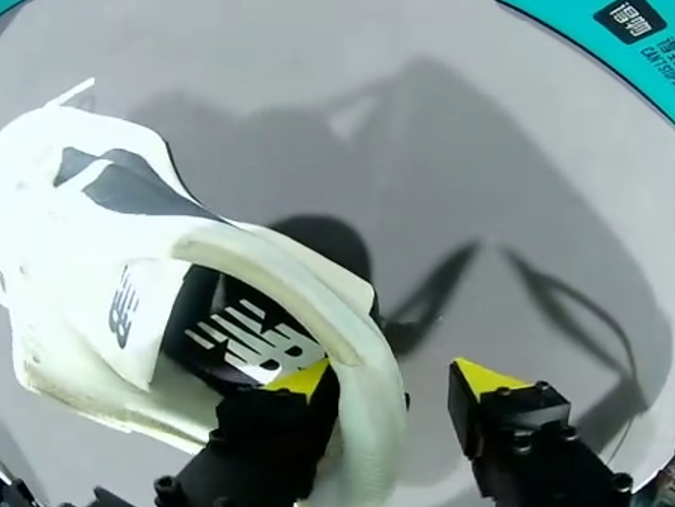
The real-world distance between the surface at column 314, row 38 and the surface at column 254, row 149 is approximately 0.084 meters.
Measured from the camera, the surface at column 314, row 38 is 0.172 meters away.
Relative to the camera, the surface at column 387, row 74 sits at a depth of 0.177 meters.
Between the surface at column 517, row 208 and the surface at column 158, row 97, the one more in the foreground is the surface at column 158, row 97.
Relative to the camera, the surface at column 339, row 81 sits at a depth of 0.175 meters.
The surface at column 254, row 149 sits 0.173 meters from the camera.
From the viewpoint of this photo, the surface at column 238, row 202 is 0.174 meters away.
